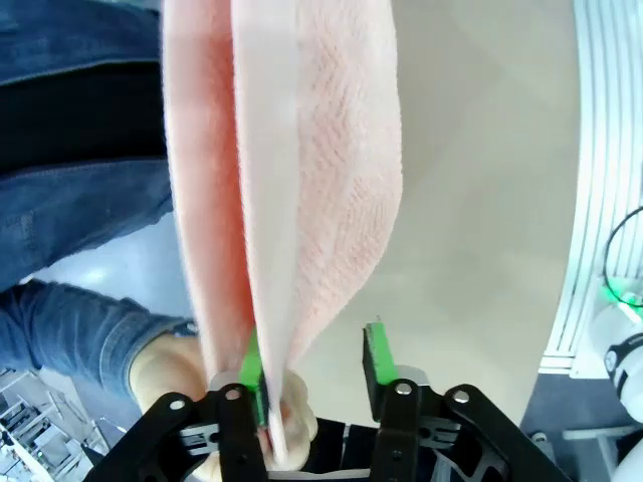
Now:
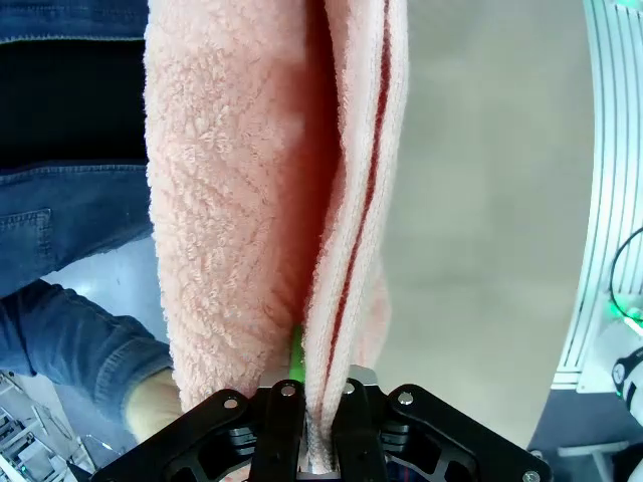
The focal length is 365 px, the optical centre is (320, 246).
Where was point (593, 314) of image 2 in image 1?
[586, 298]
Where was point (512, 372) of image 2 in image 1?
[496, 356]
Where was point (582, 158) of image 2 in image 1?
[565, 137]
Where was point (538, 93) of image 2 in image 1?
[516, 71]
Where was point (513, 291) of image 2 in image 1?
[494, 275]
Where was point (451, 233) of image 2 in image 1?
[428, 215]
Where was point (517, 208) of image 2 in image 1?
[496, 190]
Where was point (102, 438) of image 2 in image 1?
[116, 420]
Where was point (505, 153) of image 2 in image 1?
[482, 133]
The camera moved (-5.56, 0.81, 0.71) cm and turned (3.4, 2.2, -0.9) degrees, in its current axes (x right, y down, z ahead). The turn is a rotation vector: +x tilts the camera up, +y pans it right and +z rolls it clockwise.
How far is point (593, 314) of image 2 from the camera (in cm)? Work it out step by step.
In image 1: (586, 298)
Lens distortion: too large to triangulate
Estimated depth ≈ 60.2 cm
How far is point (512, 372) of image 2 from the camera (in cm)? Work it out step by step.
In image 1: (496, 356)
Lens distortion: too large to triangulate
Estimated depth ≈ 53.4 cm
